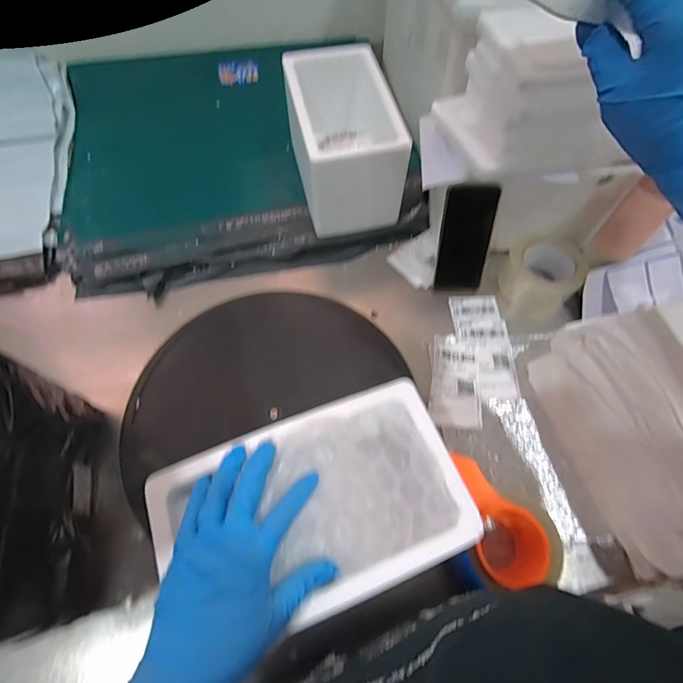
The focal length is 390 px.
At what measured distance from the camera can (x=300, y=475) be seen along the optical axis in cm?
33.8

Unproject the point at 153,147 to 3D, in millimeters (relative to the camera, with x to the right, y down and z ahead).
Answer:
(-380, -393, 796)

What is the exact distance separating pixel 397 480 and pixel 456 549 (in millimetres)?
70

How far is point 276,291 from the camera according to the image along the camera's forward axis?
2.093ft

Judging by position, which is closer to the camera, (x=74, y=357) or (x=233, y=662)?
(x=233, y=662)

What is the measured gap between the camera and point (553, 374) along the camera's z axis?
0.538 meters

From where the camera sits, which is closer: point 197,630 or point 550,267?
point 197,630

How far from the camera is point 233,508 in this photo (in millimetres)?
306

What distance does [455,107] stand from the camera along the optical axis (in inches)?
21.93

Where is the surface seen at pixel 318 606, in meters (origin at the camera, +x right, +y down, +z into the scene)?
(-0.018, 0.203, 0.301)

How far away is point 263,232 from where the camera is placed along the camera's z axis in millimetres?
673

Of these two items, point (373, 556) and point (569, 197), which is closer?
point (373, 556)

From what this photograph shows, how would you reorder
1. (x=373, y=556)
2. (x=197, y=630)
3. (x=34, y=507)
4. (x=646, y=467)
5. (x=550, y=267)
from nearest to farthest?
(x=197, y=630)
(x=373, y=556)
(x=34, y=507)
(x=646, y=467)
(x=550, y=267)

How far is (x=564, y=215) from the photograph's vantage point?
59.8 cm

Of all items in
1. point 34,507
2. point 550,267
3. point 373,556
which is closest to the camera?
point 373,556

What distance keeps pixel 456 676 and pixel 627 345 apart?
376 millimetres

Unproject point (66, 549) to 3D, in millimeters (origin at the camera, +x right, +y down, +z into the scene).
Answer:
(-286, 217, 409)

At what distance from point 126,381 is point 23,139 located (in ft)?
2.045

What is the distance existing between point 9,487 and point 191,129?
74.4 cm

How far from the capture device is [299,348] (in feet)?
1.914

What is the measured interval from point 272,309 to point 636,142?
0.477 meters

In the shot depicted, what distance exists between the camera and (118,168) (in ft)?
2.486

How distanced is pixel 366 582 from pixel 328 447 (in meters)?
0.109
